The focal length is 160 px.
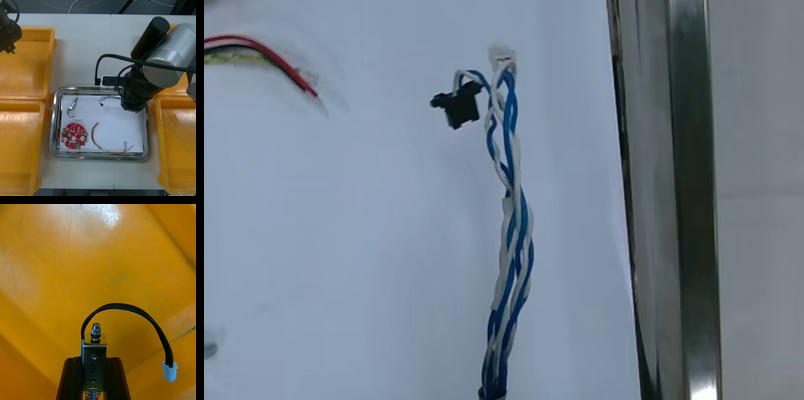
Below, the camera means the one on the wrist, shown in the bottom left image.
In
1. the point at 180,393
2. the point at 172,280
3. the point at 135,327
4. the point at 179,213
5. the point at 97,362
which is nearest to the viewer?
the point at 97,362

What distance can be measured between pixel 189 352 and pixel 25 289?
227mm

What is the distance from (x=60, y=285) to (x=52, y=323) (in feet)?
0.192

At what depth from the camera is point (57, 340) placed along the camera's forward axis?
24.0cm

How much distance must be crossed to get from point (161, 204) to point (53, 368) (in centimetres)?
26.3

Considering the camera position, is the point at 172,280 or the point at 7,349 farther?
the point at 7,349

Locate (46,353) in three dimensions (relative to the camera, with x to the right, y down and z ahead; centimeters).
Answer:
(-7.8, 7.7, 24.8)

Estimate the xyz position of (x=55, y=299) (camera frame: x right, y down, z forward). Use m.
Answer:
(-0.058, -0.004, 0.220)

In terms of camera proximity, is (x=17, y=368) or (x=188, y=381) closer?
(x=188, y=381)

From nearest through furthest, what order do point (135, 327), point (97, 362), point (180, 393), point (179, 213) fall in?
1. point (97, 362)
2. point (179, 213)
3. point (180, 393)
4. point (135, 327)

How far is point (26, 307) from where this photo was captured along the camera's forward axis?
0.740ft

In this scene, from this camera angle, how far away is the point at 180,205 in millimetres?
135

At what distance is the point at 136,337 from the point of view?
23.2 cm

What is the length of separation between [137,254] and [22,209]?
0.501 feet

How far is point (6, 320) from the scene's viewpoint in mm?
233

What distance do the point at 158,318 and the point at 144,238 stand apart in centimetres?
10.8

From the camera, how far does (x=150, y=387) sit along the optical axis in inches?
8.16

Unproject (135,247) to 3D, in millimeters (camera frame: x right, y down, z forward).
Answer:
(46, -67, 195)

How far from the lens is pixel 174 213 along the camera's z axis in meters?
0.151

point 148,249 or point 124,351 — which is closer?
point 148,249

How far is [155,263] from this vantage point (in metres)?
0.200

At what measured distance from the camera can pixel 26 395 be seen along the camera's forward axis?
0.726ft

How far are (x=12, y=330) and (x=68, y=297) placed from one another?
0.101 m
